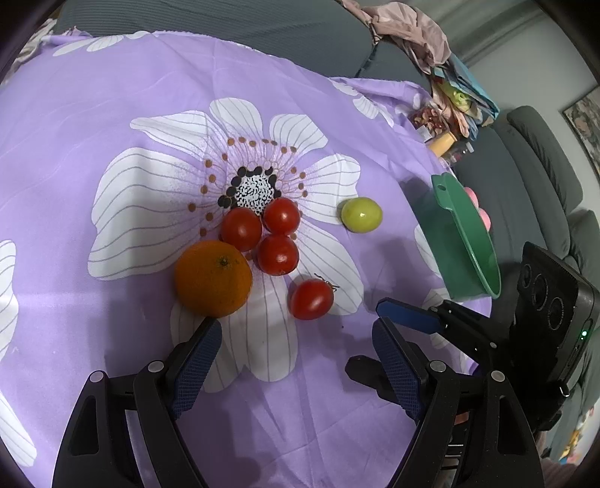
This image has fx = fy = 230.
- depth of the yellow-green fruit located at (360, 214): 20.2 centimeters
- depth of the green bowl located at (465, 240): 20.9 centimeters
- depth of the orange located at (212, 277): 10.4 centimeters
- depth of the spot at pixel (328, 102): 32.1 centimeters
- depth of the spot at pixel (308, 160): 18.8 centimeters
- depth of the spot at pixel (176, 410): 5.7 centimeters
